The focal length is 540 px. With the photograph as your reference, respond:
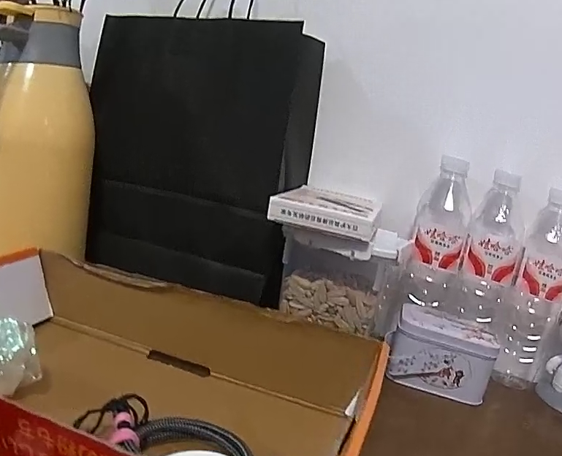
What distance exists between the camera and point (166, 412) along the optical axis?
1.208 ft

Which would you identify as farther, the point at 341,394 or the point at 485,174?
the point at 485,174

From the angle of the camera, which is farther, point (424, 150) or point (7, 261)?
point (424, 150)

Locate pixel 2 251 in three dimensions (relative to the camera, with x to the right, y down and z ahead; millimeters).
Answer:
(-267, 15, 477)

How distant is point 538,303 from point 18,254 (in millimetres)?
521

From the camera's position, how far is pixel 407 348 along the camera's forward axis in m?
0.50

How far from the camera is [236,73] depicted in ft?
1.79

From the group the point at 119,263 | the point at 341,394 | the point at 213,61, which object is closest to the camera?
the point at 341,394

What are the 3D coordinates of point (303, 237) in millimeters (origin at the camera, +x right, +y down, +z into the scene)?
(21, 9, 514)

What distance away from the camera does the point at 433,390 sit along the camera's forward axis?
496mm

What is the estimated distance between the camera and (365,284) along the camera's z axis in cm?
51.4

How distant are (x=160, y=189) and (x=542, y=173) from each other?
43.3cm

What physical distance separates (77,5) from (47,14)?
8.1 cm

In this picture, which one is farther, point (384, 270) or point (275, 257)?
point (275, 257)

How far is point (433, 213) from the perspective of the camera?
0.57 meters

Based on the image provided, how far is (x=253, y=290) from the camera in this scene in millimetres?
556

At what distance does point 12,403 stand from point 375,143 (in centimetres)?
50.6

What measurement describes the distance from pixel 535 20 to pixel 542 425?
0.44 m

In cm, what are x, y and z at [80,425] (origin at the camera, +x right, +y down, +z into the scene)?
(-12.5, 12.2, 30.8)

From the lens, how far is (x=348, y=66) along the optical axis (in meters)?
0.63

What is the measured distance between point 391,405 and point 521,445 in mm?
129

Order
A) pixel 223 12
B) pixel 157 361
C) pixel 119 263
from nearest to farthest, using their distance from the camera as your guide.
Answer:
pixel 157 361
pixel 119 263
pixel 223 12

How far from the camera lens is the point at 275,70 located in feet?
1.73
